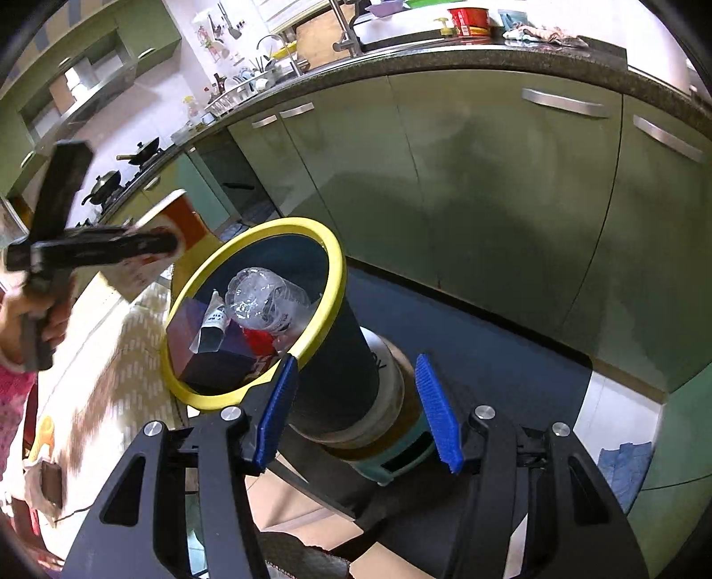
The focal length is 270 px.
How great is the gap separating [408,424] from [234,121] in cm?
109.4

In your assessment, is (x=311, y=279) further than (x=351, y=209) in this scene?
No

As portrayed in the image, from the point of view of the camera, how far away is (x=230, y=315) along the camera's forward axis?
0.253 metres

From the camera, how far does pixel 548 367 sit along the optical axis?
653 millimetres

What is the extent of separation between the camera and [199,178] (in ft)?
5.170

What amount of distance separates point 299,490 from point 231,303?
500 millimetres

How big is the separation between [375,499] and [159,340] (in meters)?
0.700

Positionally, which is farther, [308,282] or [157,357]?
[308,282]

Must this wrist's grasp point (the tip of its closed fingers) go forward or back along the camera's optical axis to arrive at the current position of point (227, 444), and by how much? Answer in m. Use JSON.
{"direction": "back", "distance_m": 0.069}

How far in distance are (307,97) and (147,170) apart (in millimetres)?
1490

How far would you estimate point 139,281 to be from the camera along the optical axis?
200mm

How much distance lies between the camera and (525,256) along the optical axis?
508mm

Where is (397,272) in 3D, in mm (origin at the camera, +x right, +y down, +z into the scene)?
(163, -75, 967)

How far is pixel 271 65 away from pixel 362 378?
1607mm

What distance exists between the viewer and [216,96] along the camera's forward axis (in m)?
1.341

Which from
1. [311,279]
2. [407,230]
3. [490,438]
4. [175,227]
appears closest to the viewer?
[490,438]

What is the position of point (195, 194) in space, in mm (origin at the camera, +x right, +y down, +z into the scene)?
(-1085, -689, 1606)

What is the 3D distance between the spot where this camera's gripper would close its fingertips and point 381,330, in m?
0.837

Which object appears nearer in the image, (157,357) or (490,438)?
(490,438)

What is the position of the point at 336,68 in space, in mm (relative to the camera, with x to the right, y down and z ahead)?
(-31, -476, 437)

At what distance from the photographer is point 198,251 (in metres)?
0.527

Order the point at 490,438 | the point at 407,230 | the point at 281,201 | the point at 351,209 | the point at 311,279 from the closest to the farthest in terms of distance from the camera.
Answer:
the point at 490,438 → the point at 311,279 → the point at 407,230 → the point at 351,209 → the point at 281,201

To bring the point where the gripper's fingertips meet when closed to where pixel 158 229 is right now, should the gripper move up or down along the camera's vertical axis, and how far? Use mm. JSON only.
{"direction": "up", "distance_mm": 96}

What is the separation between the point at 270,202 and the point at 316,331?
115.7 cm

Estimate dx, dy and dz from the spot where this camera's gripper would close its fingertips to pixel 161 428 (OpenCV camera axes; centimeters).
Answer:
(-5.9, 0.5, -6.8)

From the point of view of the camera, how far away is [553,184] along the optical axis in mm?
340

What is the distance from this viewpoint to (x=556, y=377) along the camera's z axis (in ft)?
2.042
